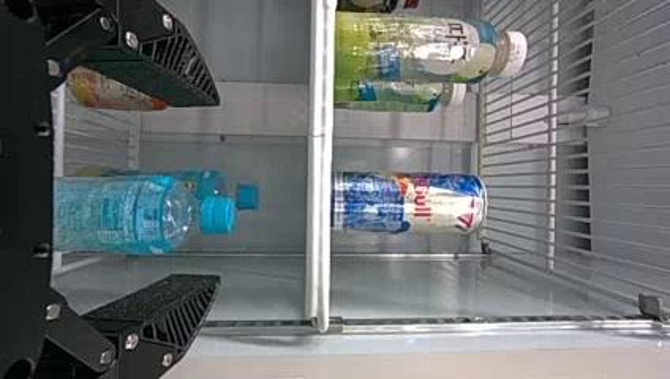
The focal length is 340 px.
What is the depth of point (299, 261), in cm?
49.1
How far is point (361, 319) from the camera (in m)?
0.270
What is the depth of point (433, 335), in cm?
25.8
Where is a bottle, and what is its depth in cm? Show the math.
Pixel: (131, 215)
Edges: (144, 177), (144, 253)
Size in the image = 253 - 177 = 76 px
Physical size ≈ 5.9 cm
Distance from the camera = focal length * physical size / size in the image = 340 * 5.9 / 76 = 26.4 cm
